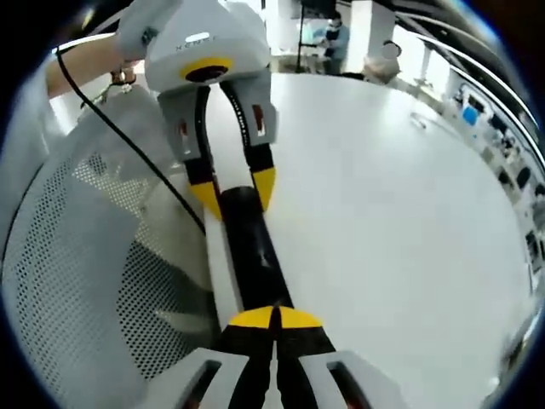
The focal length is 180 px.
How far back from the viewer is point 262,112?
12.8cm

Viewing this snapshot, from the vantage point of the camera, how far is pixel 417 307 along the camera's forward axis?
0.127 m

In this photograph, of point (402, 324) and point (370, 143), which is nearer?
point (402, 324)

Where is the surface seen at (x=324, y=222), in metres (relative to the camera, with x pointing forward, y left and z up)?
(0.185, -0.054, -0.004)

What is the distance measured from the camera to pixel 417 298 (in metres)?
0.132

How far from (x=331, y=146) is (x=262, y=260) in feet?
0.704

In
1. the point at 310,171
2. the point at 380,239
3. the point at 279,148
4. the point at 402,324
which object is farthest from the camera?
the point at 279,148

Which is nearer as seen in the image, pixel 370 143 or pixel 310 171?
pixel 310 171

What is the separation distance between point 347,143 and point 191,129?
0.809 feet

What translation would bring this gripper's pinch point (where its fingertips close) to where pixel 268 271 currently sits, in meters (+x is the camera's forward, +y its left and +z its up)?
(0.015, 0.016, 0.013)

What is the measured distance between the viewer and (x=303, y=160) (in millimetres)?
239

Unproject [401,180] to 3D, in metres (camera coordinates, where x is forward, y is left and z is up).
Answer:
(0.224, -0.197, 0.060)

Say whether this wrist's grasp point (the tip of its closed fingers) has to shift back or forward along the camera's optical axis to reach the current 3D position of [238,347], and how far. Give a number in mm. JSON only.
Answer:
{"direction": "back", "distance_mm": 67}

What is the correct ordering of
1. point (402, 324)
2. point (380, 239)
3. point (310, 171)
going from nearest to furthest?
point (402, 324)
point (380, 239)
point (310, 171)

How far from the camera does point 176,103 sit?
106 mm

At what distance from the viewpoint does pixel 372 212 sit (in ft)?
0.628

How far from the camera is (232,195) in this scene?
0.182 meters

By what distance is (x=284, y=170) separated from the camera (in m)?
0.227

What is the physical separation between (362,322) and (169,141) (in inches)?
9.09

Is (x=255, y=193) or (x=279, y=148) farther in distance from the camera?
(x=279, y=148)

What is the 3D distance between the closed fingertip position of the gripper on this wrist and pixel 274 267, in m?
0.026

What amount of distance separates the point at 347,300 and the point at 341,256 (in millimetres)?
44

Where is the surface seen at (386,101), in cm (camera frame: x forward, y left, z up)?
(44.8, -40.0, 41.7)

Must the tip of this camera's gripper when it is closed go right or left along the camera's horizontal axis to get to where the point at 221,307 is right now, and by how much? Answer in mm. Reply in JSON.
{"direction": "left", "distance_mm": 55}

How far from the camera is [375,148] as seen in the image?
10.42 inches

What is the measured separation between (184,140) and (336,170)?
0.622ft

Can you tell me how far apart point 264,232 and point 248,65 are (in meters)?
0.138
